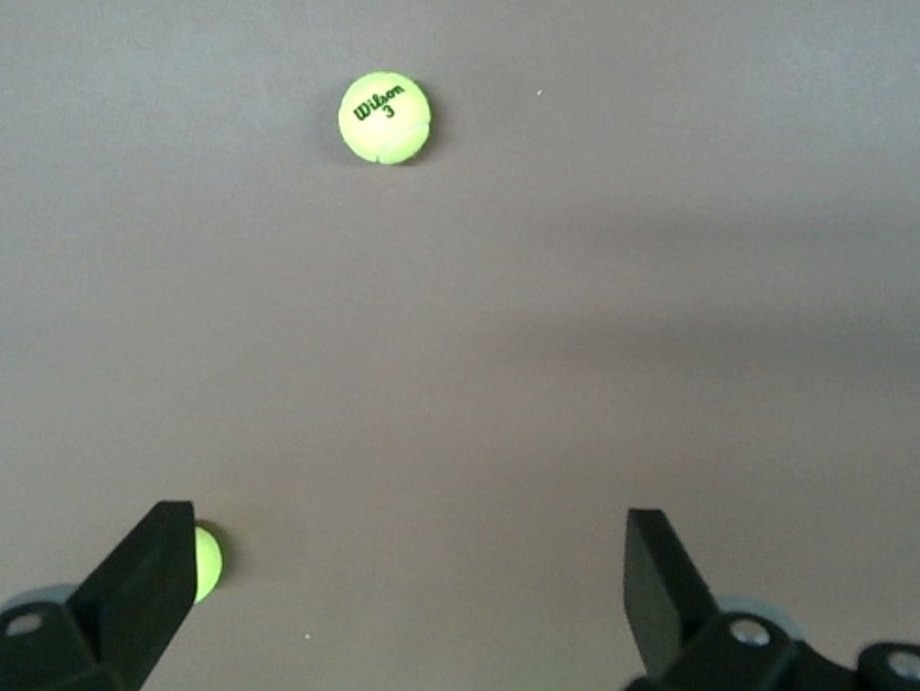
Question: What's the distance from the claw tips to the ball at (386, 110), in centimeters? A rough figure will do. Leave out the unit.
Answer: 41

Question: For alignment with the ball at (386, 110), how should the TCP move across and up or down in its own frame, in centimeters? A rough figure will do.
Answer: left 4, up 15

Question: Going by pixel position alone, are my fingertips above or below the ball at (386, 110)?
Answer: below

